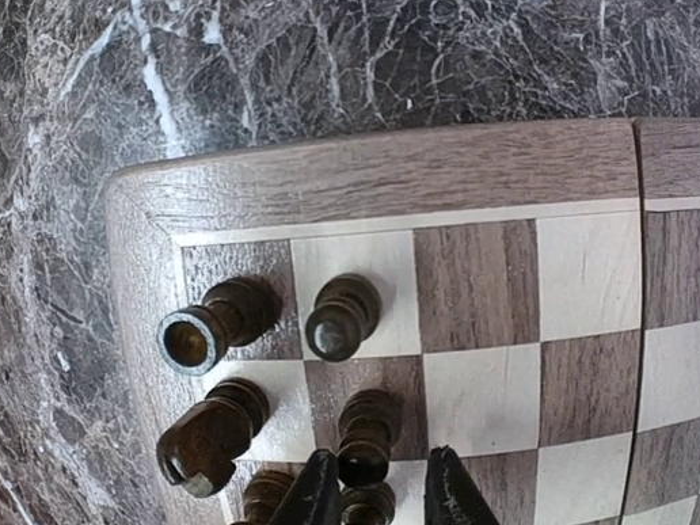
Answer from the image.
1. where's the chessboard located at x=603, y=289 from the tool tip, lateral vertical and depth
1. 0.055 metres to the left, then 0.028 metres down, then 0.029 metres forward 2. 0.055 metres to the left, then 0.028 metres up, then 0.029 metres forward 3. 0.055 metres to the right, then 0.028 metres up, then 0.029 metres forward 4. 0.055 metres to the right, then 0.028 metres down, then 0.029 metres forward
3
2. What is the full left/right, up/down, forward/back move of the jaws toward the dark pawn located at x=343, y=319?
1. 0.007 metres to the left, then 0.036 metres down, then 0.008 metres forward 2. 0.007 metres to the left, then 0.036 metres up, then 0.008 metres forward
2
